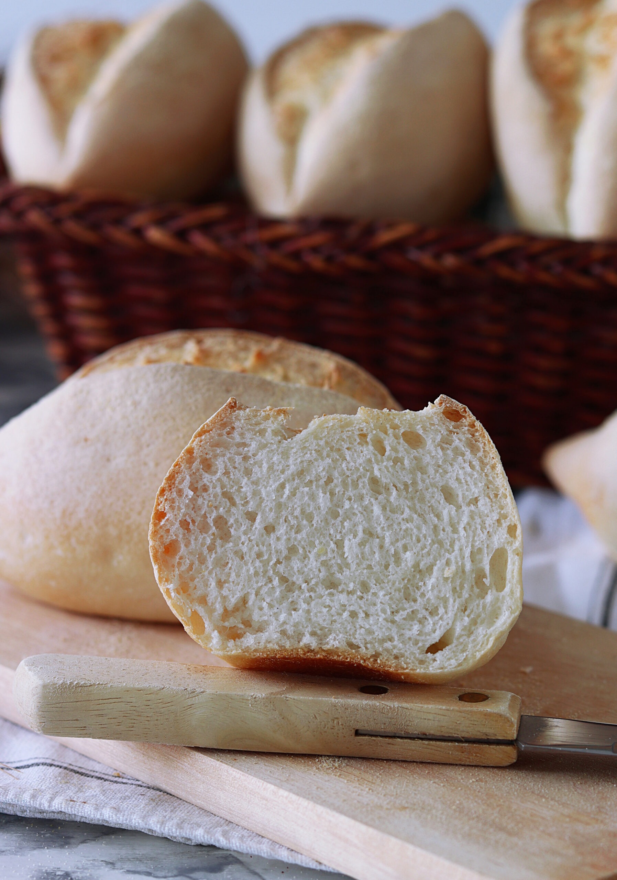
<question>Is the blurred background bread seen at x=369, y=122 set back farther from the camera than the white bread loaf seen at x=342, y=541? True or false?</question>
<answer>True.</answer>
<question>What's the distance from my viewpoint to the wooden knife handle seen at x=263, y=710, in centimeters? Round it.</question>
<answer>Roughly 30 cm.</answer>
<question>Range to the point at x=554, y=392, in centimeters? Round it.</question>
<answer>Roughly 47 cm.</answer>
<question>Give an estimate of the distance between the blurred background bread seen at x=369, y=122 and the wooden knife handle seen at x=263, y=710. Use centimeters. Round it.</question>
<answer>Roughly 22 cm.</answer>
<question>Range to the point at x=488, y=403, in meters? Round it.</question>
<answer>Roughly 0.48 m.</answer>
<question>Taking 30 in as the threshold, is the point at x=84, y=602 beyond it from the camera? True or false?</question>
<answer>False.</answer>
